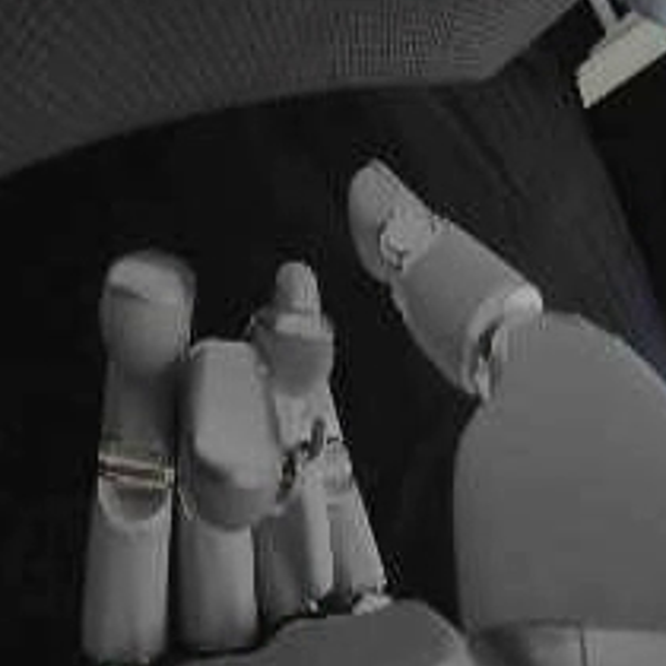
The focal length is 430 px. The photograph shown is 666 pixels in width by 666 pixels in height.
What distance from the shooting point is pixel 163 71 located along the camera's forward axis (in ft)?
0.785

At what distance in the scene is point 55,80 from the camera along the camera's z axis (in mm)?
185

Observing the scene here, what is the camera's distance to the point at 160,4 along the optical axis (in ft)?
0.631

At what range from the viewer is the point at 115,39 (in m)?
0.192

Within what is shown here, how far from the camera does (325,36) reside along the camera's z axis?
0.316m

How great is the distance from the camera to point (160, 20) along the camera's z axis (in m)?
0.202

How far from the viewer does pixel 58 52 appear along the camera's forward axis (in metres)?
0.173

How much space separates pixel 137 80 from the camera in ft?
0.759

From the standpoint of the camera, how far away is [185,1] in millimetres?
202
